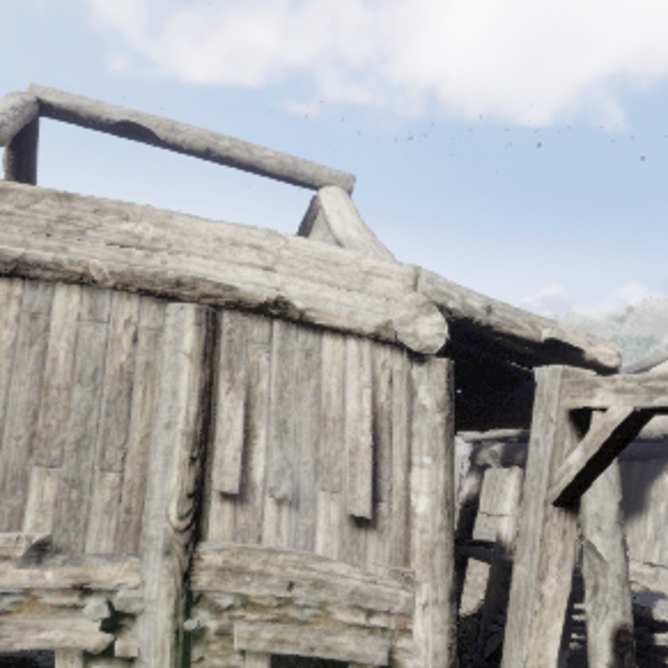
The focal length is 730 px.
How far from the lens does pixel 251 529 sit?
637cm

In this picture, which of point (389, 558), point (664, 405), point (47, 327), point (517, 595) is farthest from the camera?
point (389, 558)

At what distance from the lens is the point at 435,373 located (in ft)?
23.1

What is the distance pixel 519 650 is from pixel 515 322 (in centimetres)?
360

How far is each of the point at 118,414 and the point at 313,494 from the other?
6.04ft

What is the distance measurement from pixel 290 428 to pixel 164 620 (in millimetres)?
1926

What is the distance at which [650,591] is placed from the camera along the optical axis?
35.9ft

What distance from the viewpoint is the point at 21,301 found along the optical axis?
624cm

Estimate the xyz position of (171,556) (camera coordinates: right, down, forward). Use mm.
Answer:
(-1338, 1864, 6021)

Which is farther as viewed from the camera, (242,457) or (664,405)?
(242,457)

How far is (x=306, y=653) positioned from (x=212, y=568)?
110cm

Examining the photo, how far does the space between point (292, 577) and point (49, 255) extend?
3.44 metres

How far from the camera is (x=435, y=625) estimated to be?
258 inches

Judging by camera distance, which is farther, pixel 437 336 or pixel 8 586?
pixel 437 336

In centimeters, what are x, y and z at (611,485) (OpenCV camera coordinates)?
(288, 159, 743)

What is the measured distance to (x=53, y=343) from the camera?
6.22 meters

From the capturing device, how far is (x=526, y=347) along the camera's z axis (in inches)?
296

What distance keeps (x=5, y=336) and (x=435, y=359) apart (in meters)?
3.80

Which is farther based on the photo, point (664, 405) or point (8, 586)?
point (8, 586)

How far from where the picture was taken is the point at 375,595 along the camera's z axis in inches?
256

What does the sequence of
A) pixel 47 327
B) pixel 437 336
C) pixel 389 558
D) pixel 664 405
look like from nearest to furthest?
pixel 664 405, pixel 47 327, pixel 389 558, pixel 437 336

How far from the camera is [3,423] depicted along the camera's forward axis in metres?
5.97

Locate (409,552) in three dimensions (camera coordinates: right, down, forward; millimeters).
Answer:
(715, 2057, 6714)
